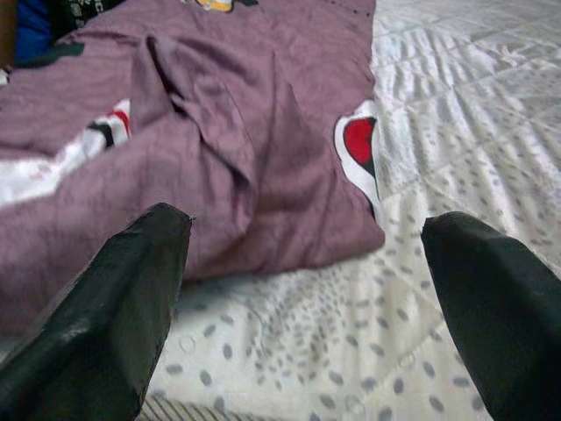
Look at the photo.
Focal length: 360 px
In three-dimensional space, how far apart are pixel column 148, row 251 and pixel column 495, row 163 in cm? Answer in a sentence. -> That's roughly 36.9 centimetres.
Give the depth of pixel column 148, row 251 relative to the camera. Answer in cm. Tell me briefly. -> Maybe 7.0 centimetres.
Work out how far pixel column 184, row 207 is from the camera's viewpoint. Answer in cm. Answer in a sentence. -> Its depth is about 18.2 centimetres.
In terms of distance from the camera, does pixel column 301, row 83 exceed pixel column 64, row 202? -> yes
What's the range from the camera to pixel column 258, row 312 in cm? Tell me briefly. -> Roughly 21.7 centimetres.
